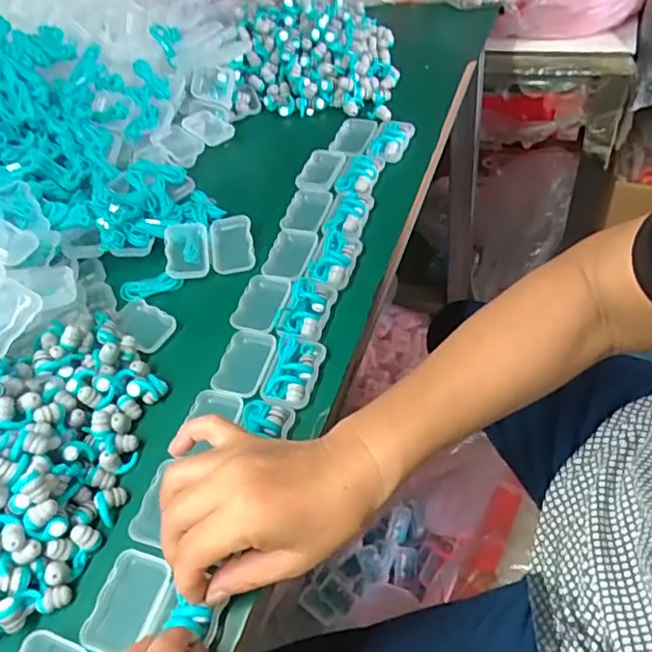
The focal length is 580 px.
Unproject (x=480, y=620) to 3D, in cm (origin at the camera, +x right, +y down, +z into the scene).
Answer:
(13.3, 25.4, 49.7)

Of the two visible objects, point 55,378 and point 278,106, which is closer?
point 55,378

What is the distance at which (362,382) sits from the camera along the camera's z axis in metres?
1.126

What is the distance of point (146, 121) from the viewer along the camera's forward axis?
0.597 metres

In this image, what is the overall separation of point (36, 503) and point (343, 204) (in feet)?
1.123

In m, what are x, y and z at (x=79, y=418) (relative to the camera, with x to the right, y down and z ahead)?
(-0.175, 0.065, 0.409)

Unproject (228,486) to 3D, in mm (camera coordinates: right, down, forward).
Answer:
(-51, 83, 298)

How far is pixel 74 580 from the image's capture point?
35.7 cm

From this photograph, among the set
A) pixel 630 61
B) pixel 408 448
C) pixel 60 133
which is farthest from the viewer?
pixel 630 61

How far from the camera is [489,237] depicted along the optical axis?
126.2 cm

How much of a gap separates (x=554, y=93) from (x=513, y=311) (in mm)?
635

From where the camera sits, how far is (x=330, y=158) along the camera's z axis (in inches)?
23.28

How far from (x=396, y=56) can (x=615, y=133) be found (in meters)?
0.367

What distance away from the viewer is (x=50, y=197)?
1.833ft

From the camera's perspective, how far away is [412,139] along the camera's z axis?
590 mm

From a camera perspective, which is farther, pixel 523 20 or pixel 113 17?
pixel 523 20

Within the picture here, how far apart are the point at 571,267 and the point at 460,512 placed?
1.827 feet

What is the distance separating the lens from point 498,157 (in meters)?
1.036

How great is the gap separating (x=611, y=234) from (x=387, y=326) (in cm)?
84.3

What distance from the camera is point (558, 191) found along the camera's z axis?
3.405 feet

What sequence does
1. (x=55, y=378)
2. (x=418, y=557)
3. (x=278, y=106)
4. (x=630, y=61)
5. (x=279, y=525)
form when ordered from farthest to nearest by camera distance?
(x=418, y=557), (x=630, y=61), (x=278, y=106), (x=55, y=378), (x=279, y=525)

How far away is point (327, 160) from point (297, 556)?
410 millimetres

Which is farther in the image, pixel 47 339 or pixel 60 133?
pixel 60 133
